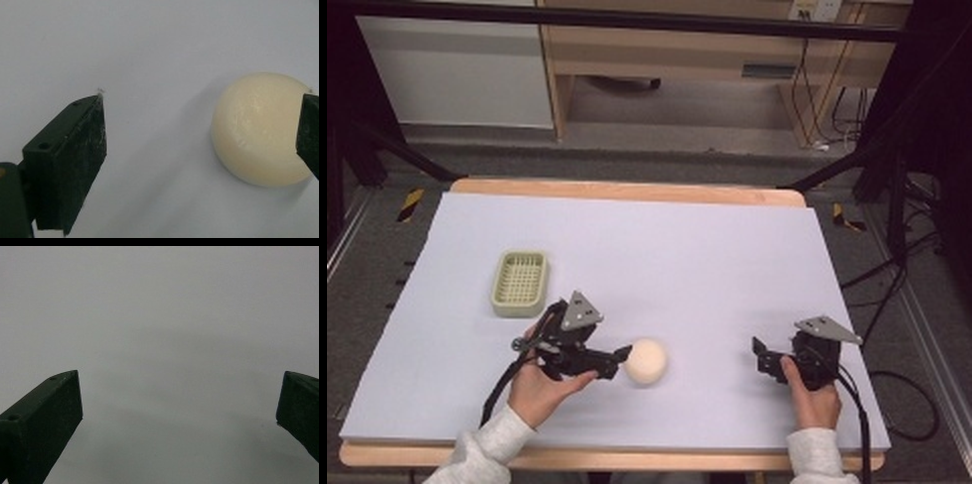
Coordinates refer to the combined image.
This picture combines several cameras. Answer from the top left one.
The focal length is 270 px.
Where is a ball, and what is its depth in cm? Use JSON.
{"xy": [259, 129], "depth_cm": 14.3}
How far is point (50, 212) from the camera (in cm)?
6.8
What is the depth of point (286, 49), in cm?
22.4
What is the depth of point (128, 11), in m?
0.243
